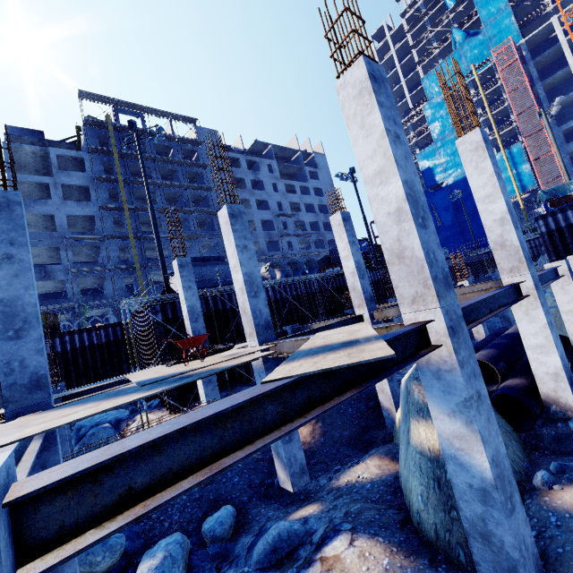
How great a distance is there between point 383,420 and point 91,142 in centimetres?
4674

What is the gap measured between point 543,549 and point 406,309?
406 centimetres

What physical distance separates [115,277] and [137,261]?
3.63 metres

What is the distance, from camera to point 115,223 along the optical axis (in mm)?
40812

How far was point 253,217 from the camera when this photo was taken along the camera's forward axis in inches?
2013

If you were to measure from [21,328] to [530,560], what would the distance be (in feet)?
28.0

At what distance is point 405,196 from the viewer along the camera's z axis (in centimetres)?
416

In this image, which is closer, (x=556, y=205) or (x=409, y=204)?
(x=409, y=204)

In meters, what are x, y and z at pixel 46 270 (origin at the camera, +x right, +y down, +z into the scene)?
(-26.90, -1.75, 32.06)

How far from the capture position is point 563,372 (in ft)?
22.4

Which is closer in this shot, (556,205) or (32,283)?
(32,283)

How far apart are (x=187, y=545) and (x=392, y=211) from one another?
8.16 metres

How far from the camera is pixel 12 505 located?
4.71 feet

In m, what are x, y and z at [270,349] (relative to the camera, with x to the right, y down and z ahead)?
(-0.43, 1.75, 7.94)

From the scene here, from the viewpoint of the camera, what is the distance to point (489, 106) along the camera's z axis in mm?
54375

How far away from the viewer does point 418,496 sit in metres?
5.74

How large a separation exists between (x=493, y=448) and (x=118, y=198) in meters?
49.3

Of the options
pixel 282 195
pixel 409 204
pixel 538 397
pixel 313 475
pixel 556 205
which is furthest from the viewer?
pixel 282 195

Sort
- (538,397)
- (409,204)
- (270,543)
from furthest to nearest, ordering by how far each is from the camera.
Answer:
(538,397) → (270,543) → (409,204)

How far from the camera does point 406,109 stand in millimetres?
70062

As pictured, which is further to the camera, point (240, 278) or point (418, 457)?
point (240, 278)

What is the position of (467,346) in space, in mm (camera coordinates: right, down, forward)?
(2635, 878, 4164)

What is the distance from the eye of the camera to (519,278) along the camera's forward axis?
7.24 m
